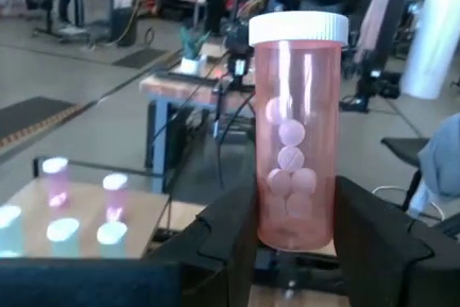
Q1. What gripper opening do I need for the magenta medicine bottle?
A1. 2.3 centimeters

Q2. How long is the magenta medicine bottle in actual size?
A2. 6.5 centimeters

